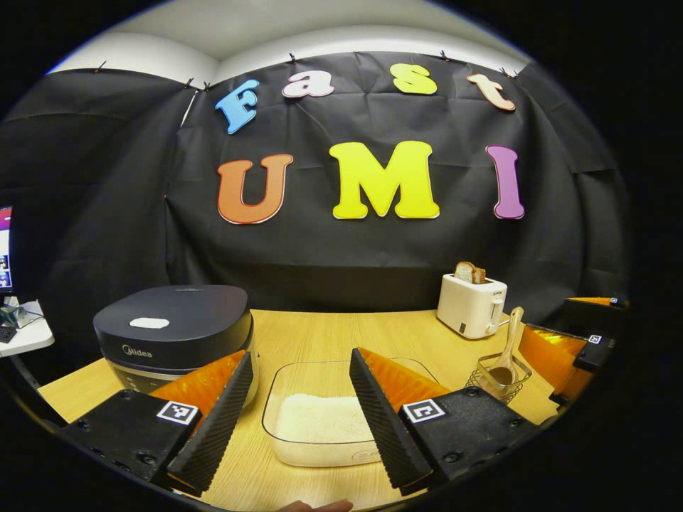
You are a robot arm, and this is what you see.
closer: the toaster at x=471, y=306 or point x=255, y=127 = the toaster at x=471, y=306
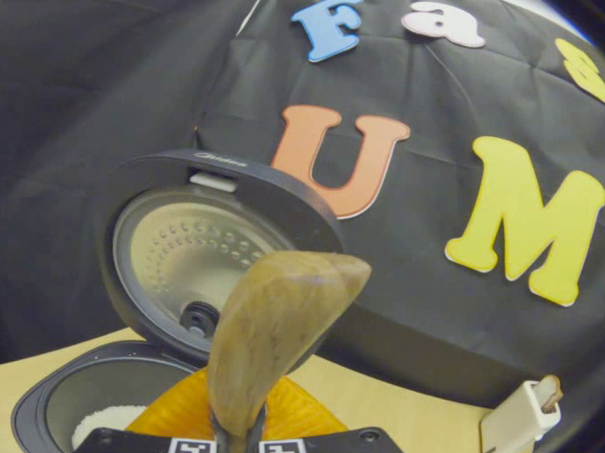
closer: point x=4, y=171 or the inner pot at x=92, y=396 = the inner pot at x=92, y=396
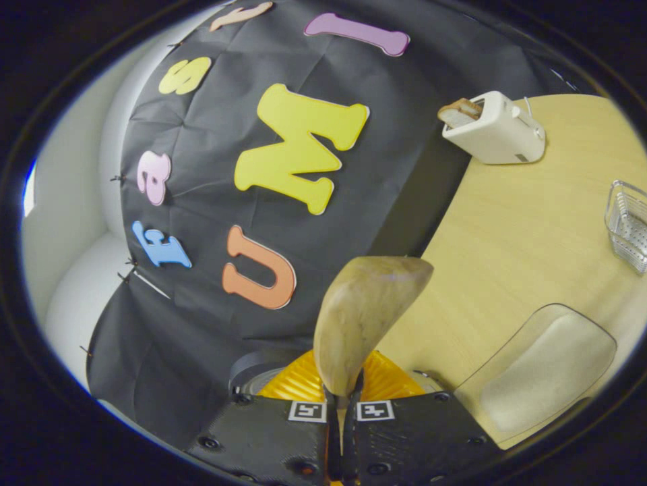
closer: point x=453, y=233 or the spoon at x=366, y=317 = the spoon at x=366, y=317
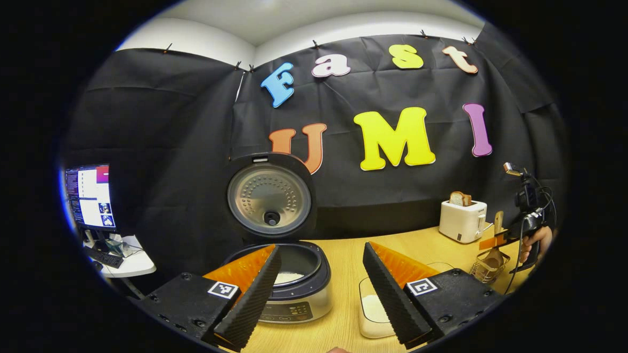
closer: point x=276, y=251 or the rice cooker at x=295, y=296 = point x=276, y=251
